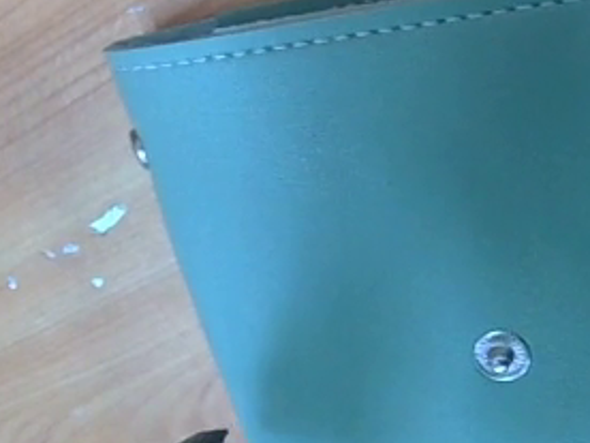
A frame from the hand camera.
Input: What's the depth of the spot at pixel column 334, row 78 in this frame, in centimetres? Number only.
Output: 13.0
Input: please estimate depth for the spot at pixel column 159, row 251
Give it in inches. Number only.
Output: 6.9
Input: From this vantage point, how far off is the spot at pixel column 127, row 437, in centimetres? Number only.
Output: 19.4
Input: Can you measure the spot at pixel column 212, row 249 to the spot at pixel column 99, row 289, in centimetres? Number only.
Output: 4.2
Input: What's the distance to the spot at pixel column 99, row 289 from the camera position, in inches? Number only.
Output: 7.2
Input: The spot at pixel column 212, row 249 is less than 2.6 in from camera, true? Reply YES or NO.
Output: NO
